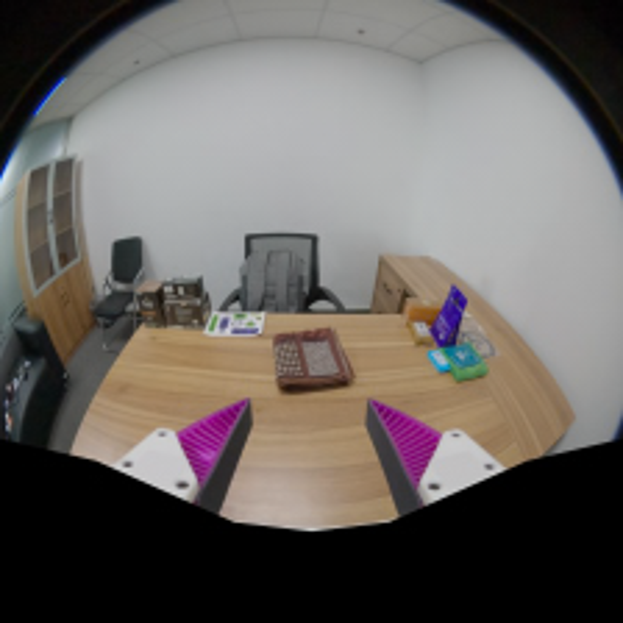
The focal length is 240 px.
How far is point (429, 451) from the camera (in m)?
0.088
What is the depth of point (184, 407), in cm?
47.9
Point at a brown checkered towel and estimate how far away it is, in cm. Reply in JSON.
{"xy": [315, 357], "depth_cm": 61.8}
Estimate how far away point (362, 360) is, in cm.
67.1
